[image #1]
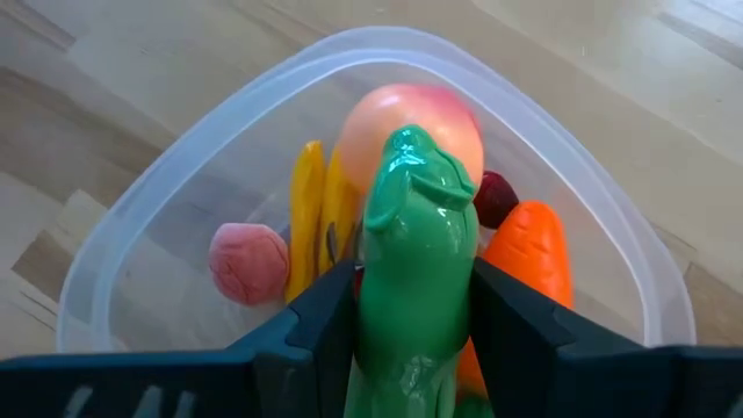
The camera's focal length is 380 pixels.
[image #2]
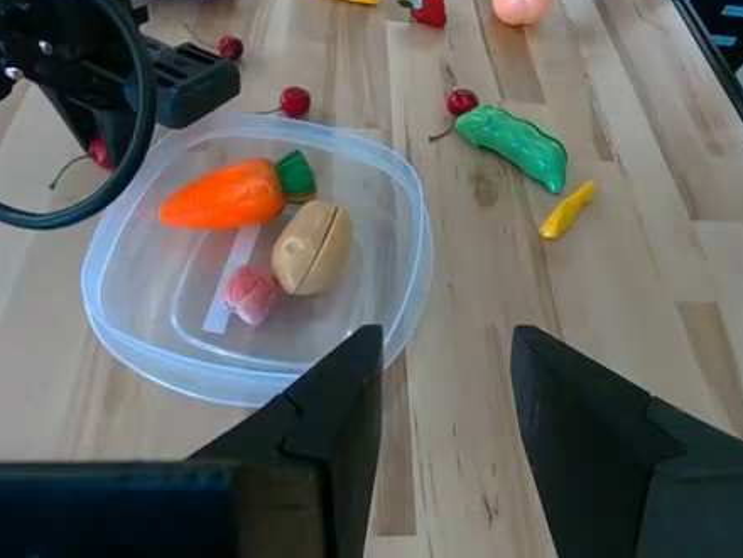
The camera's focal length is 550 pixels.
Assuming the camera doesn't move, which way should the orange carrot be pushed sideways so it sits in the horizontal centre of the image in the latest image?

right

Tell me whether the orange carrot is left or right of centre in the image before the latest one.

right

